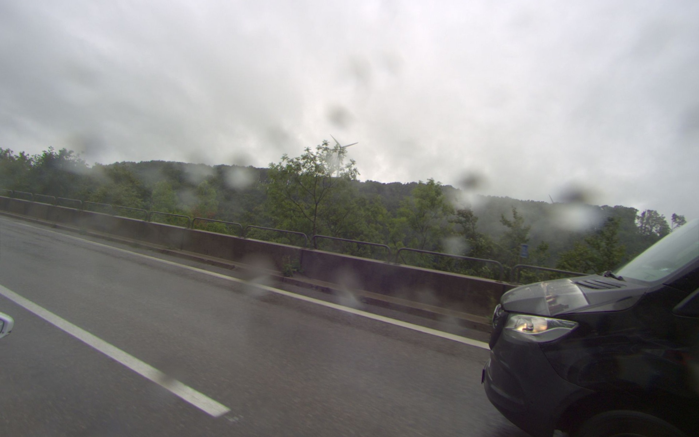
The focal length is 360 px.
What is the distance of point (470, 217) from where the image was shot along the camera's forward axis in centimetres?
1338

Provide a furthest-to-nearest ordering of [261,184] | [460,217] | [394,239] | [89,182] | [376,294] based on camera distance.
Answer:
[89,182] → [394,239] → [261,184] → [460,217] → [376,294]

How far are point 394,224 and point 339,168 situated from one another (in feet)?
13.6

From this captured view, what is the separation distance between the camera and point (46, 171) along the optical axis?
2817cm

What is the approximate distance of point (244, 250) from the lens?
1064 centimetres

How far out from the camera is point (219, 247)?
36.6ft

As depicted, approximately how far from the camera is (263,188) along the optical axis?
16.7m

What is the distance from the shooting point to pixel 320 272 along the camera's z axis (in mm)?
9180

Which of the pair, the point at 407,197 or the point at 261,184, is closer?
the point at 261,184

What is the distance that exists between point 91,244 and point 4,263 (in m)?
4.88

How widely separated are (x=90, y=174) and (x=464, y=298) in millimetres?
37506

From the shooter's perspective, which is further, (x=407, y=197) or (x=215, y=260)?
(x=407, y=197)

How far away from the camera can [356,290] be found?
8.47 metres

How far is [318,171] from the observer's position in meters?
15.2

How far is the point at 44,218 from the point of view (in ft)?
56.0

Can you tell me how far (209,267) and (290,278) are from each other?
2550mm

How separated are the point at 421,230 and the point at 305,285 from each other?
10.1 m

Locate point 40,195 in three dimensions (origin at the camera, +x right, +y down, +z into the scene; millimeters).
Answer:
(-26864, -2712, 31069)

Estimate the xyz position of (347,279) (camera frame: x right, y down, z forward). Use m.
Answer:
(-0.10, 1.19, 8.78)

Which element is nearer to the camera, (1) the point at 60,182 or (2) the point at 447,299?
(2) the point at 447,299

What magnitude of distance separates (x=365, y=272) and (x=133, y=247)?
8451 mm

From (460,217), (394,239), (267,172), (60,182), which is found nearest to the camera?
(460,217)

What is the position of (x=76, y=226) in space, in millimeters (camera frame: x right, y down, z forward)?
(-11809, -86, 15485)
